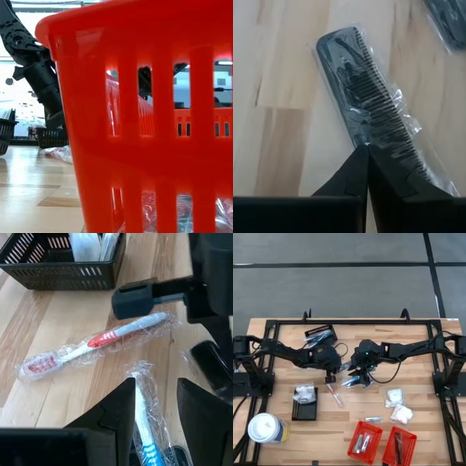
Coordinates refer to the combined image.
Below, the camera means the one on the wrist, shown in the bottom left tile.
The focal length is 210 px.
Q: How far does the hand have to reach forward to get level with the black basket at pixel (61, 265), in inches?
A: 6.2 inches
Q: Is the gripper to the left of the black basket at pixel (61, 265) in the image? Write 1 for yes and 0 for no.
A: 0
